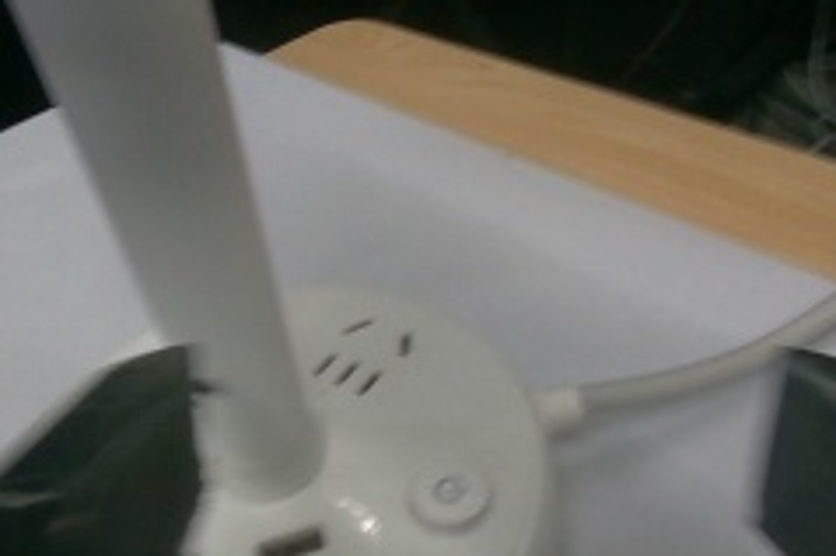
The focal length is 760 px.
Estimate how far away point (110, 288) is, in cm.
25.9
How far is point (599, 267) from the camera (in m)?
0.243
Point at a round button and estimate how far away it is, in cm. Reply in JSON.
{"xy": [449, 491], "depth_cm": 15.0}
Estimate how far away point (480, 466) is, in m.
0.155
